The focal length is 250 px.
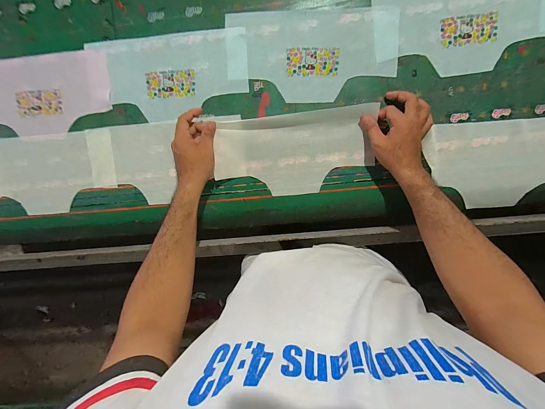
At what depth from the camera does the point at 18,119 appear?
0.53 metres

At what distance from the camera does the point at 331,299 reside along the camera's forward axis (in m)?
0.29

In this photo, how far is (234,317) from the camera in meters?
0.29

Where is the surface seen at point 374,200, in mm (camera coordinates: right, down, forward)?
(209, -8, 505)

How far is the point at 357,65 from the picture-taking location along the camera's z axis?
0.47 meters

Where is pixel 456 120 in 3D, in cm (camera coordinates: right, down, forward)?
(35.6, -16.3, 47.8)

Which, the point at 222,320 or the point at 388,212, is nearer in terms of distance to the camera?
the point at 222,320

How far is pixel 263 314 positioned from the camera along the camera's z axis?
0.938ft

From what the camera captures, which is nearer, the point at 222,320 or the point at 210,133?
the point at 222,320

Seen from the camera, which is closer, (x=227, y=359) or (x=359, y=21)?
(x=227, y=359)

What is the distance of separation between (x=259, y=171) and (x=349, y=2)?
1.189 ft

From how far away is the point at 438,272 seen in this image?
15.03 inches

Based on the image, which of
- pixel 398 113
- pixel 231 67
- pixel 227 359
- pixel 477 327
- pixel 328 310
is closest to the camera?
pixel 227 359

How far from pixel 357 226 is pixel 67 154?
0.64 meters

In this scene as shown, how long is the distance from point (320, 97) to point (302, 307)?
1.282 ft

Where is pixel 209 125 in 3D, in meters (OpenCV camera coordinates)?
(-0.120, -0.150, 0.472)

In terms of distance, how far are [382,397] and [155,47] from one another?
63.6 cm

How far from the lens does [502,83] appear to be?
468 millimetres

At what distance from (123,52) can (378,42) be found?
503 mm

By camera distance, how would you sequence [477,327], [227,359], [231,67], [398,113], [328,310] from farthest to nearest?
[231,67], [398,113], [477,327], [328,310], [227,359]

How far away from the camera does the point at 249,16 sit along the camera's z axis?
47.9cm

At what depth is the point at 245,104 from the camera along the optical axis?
49.8 cm

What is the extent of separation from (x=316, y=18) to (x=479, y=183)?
1.507 ft
